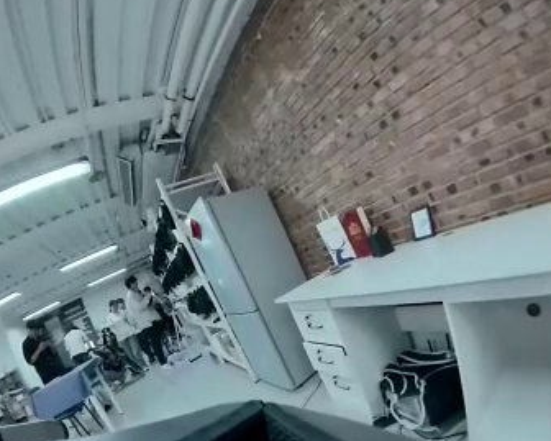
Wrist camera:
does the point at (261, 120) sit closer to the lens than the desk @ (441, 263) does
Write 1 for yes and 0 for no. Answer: 0
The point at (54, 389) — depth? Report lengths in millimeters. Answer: 1348 millimeters
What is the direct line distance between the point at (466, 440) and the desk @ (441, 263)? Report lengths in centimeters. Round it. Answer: 71 centimeters
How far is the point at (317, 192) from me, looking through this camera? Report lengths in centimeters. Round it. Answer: 161 centimeters
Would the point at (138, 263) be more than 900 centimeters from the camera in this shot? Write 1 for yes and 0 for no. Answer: 0
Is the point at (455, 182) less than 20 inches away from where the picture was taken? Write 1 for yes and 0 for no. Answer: 0
